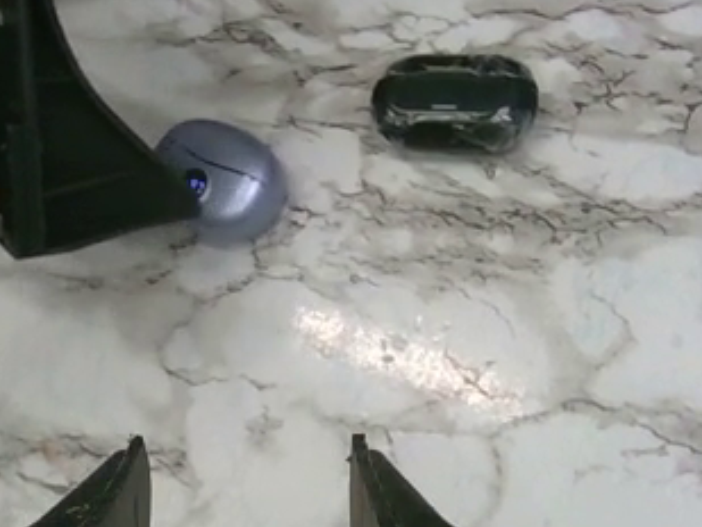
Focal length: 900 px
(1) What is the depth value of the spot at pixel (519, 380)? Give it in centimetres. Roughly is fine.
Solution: 34 cm.
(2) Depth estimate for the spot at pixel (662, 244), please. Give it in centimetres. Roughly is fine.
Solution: 35 cm from the camera.
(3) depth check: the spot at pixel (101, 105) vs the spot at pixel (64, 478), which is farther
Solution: That's the spot at pixel (64, 478).
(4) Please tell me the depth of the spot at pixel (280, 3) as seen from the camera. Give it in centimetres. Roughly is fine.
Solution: Estimated at 43 cm.
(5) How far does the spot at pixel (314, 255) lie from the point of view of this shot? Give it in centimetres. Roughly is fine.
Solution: Roughly 38 cm.
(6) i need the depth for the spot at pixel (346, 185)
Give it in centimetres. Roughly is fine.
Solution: Its depth is about 39 cm.
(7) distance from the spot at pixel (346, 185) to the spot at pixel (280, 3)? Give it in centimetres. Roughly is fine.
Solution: It's about 10 cm.
